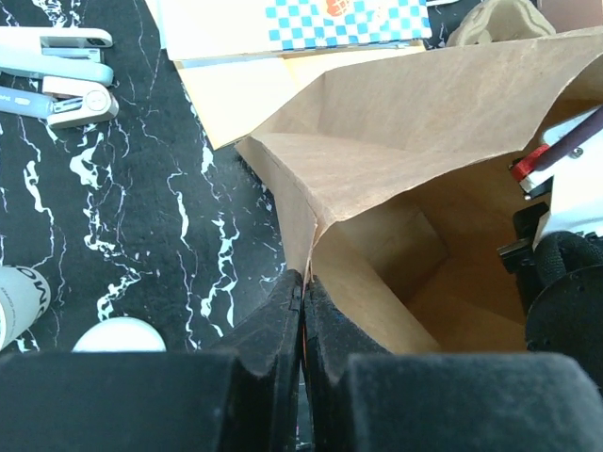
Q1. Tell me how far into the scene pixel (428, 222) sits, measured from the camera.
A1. 464 mm

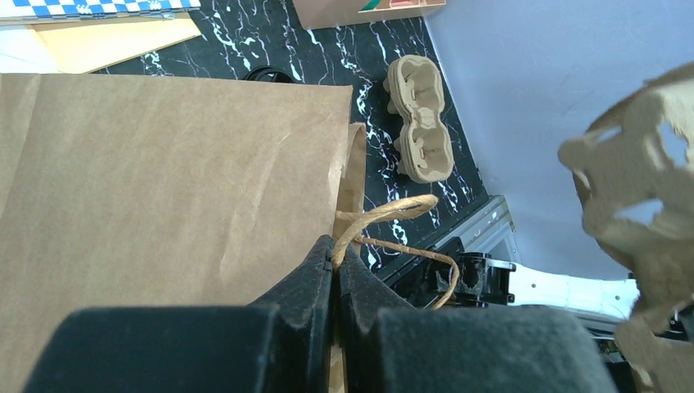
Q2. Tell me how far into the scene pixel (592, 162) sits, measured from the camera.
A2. 178 mm

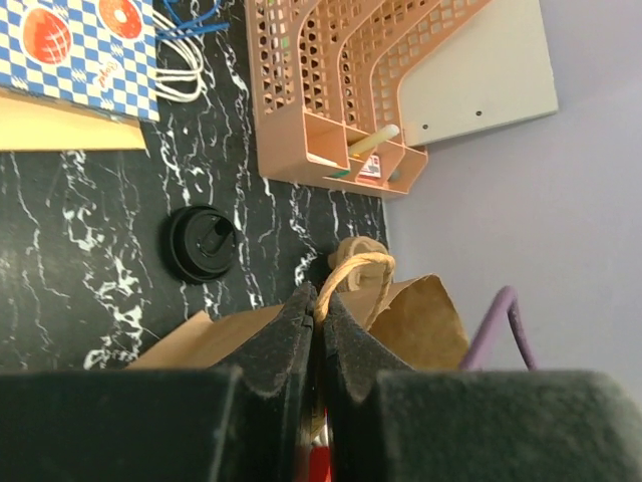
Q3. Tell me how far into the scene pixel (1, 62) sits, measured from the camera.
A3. 345 mm

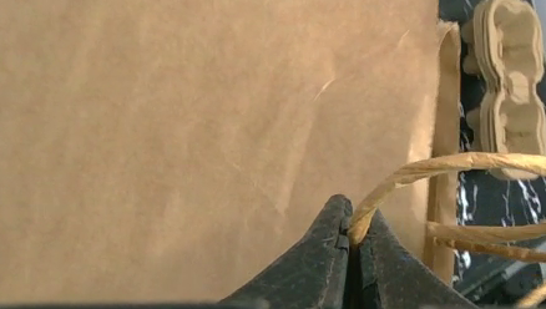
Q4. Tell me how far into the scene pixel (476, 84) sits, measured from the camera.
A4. 644 mm

